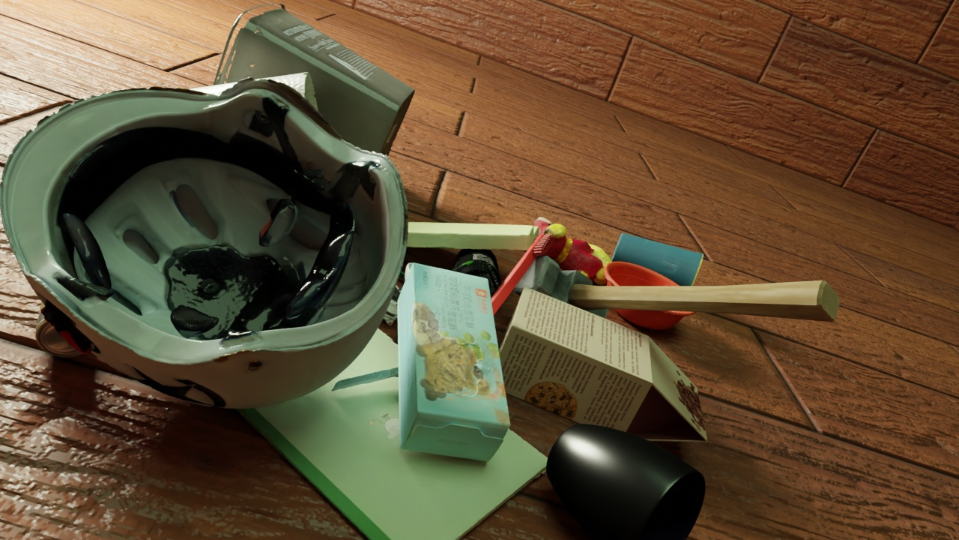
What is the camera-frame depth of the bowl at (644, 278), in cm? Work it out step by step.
Edge pixels: (604, 270), (692, 314)
Actual span across the view ≈ 13.0 cm
Apparent span = sqrt((692 - 604)^2 + (314 - 270)^2) = 98 px
Focal length ≈ 690 px
Distance = focal length * actual span / apparent span = 690 * 13.0 / 98 = 91.5 cm
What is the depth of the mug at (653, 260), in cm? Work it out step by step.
Edge pixels: (615, 247), (699, 270)
Actual span across the view ≈ 12.9 cm
Apparent span = sqrt((699 - 615)^2 + (270 - 247)^2) = 87 px
Distance = focal length * actual span / apparent span = 690 * 12.9 / 87 = 102.3 cm
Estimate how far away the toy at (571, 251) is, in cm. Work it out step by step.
Edge pixels: (533, 222), (611, 261)
Actual span across the view ≈ 12.1 cm
Apparent span = sqrt((611 - 533)^2 + (261 - 222)^2) = 87 px
Distance = focal length * actual span / apparent span = 690 * 12.1 / 87 = 96.0 cm
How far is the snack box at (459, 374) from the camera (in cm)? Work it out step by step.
Edge pixels: (449, 269), (454, 457)
Actual span across the view ≈ 15.7 cm
Apparent span = sqrt((454 - 449)^2 + (457 - 269)^2) = 188 px
Distance = focal length * actual span / apparent span = 690 * 15.7 / 188 = 57.6 cm
